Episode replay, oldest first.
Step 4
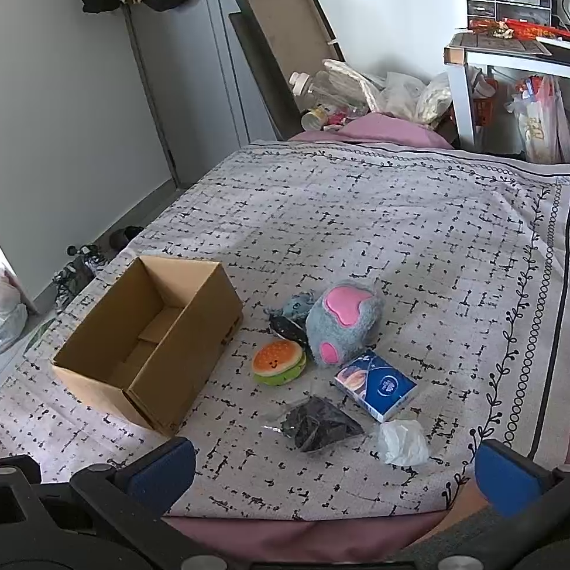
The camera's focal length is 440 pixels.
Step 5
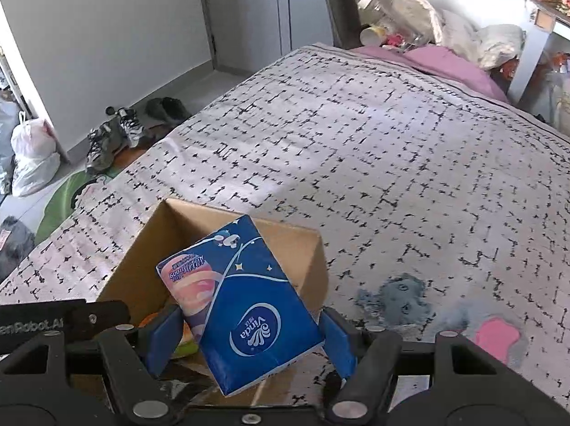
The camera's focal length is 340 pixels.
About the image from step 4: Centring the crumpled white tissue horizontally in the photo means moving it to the left.
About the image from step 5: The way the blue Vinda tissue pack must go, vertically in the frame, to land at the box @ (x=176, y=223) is up.
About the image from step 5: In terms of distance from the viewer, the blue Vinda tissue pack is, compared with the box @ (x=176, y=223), closer.
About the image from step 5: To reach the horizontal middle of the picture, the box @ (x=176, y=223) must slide right.
